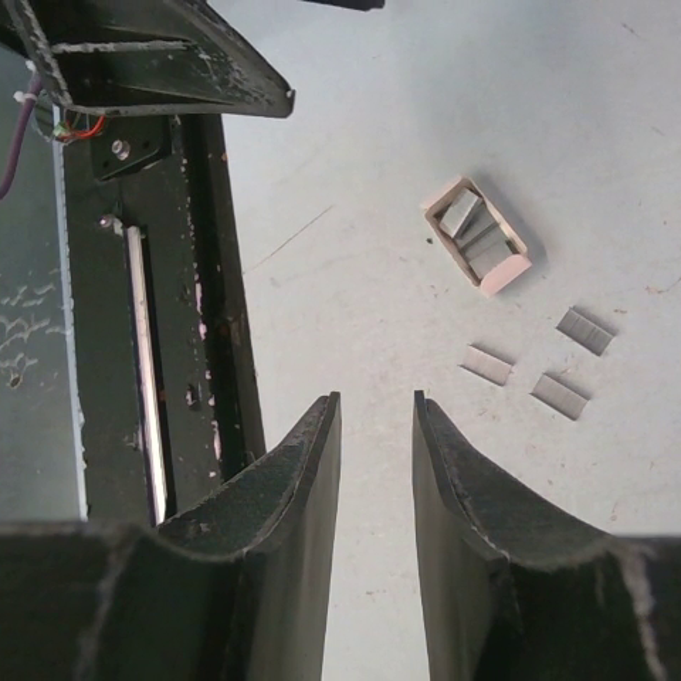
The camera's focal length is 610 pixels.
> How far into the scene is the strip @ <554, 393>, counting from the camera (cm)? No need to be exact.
31 cm, roughly.
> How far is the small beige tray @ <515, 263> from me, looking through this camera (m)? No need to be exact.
It's 0.32 m away.
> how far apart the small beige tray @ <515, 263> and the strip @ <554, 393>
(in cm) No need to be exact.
The distance is about 7 cm.
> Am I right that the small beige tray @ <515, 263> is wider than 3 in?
nope
